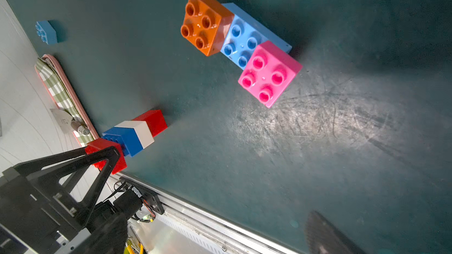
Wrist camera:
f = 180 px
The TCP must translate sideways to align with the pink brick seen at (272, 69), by 42 mm to the right.
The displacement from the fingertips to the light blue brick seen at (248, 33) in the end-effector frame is 29 mm to the right, 81 mm up and 97 mm forward.
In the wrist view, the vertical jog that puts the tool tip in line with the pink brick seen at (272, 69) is 61 mm up.
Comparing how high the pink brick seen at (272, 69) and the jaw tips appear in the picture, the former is higher.
